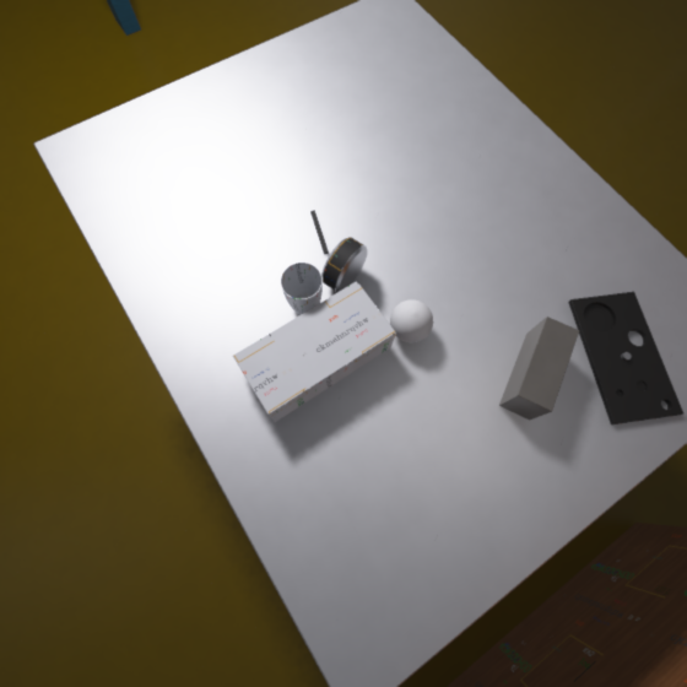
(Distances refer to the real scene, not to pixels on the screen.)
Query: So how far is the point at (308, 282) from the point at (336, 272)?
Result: about 0.062 m
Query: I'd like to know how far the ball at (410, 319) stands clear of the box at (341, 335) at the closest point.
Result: about 0.008 m
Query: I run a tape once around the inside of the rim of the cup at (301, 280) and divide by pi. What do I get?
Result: about 0.059 m
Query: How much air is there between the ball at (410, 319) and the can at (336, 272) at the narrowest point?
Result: about 0.087 m
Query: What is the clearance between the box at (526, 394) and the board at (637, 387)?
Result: about 0.045 m
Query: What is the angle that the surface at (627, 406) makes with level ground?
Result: about 0 degrees
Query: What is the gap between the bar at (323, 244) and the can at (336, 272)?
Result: about 0.032 m
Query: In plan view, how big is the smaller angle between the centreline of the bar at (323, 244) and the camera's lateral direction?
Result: about 73 degrees
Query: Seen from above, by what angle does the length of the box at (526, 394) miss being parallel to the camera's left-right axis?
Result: about 63 degrees
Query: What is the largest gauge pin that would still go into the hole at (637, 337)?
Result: about 0.029 m
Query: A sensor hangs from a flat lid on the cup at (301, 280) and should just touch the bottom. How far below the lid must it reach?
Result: about 0.082 m
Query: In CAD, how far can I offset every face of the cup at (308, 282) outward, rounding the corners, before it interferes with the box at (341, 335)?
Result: about 0.007 m
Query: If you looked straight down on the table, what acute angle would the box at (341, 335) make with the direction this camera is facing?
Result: about 54 degrees
